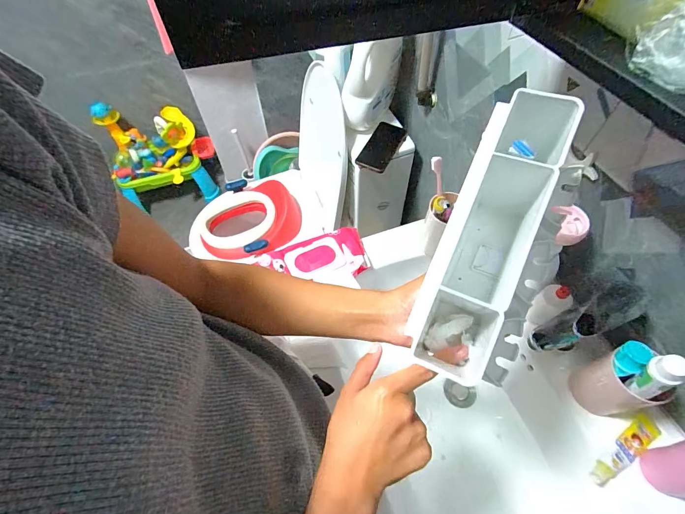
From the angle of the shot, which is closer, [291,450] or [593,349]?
[291,450]

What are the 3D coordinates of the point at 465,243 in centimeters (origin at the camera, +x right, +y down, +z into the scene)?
(13.2, -1.4, 35.9)

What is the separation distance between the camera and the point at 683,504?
425mm

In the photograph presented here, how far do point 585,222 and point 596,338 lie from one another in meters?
0.190

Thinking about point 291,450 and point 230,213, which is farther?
point 230,213

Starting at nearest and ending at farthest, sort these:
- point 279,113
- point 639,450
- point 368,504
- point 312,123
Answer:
point 368,504 < point 639,450 < point 312,123 < point 279,113

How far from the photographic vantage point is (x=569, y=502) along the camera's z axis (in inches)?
19.25

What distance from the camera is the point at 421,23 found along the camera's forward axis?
0.320 m

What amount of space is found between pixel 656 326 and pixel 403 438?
399 millimetres

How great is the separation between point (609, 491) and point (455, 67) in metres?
0.749

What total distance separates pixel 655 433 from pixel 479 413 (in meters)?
0.235

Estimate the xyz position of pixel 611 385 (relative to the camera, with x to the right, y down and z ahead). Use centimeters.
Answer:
(34.5, 16.5, 43.1)

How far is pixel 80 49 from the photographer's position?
1.337 m

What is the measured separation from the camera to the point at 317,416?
1.152 feet

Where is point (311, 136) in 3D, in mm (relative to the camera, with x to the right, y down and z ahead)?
(-101, -395, 1102)

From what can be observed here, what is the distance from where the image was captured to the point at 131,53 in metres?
1.350

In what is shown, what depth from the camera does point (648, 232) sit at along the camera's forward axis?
0.422 m

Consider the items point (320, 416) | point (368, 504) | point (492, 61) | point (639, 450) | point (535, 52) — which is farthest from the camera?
point (492, 61)

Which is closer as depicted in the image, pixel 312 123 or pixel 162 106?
pixel 312 123

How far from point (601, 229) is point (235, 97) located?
1402mm

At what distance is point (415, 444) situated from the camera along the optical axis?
0.940 feet

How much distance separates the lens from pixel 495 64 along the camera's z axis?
22.74 inches

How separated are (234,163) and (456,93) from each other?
1227mm
